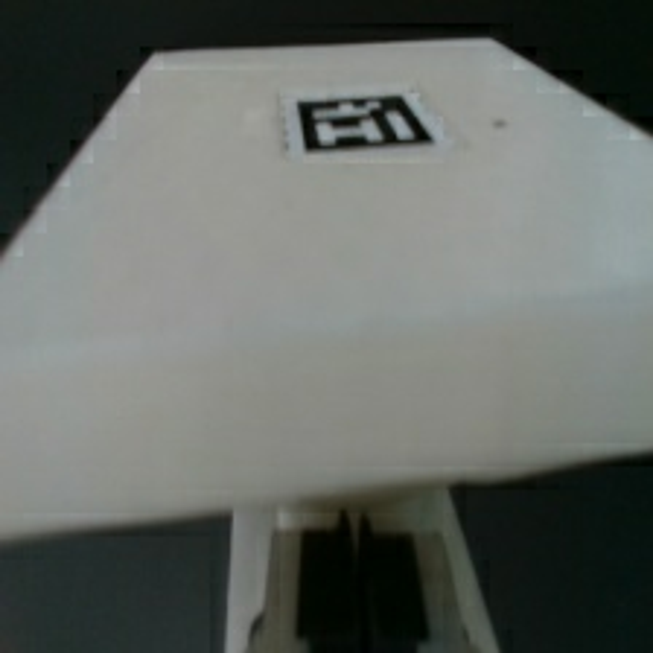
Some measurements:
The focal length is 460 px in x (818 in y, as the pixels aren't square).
How far back from the lens is the spot at pixel 593,625?
14.9 centimeters
Give me the range from the camera to the spot at pixel 132,607.
12.8 centimeters
What's the camera's distance to the spot at pixel 30,112?
11.4 centimeters
What's the camera depth reading for the spot at pixel 103,613?
12.7 centimeters
What distance is the spot at pixel 21,558 from the camera at?
12.3 centimeters
Between the spot at pixel 581,473 and the spot at pixel 103,613, how far is it?
14.2 centimeters
